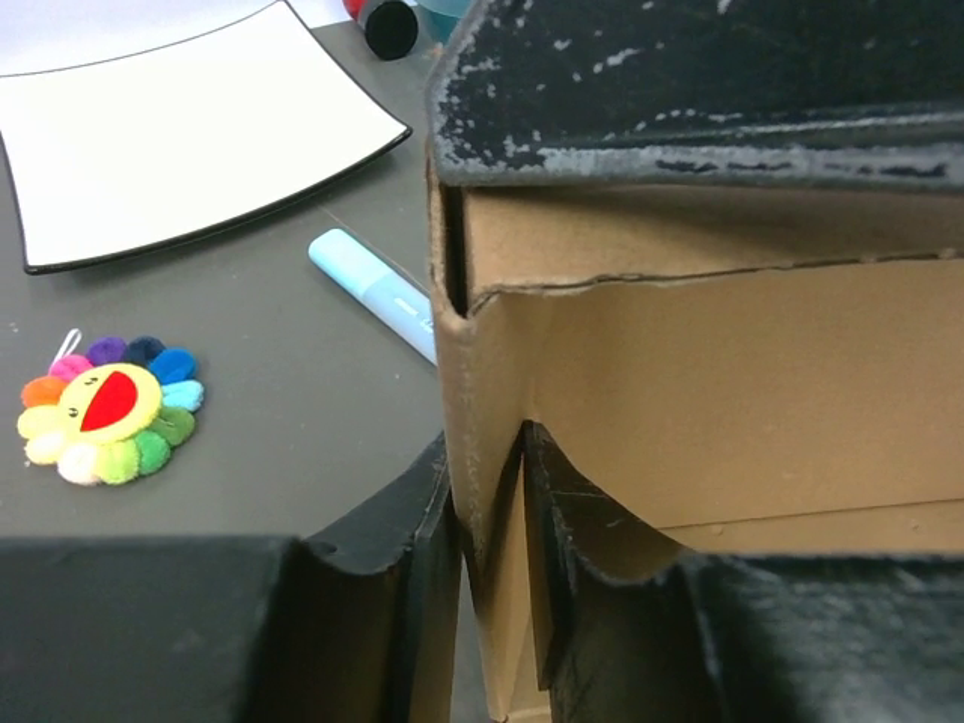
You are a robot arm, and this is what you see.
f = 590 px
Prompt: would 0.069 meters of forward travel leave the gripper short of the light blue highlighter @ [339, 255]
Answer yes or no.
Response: Yes

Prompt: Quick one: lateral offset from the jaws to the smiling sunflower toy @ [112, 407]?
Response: Left by 0.162 meters

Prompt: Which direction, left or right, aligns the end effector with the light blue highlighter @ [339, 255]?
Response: Left

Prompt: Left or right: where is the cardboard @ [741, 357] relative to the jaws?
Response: Right

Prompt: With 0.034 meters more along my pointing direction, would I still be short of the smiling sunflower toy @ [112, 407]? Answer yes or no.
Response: Yes

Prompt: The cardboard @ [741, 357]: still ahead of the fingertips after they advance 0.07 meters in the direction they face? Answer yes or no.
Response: No

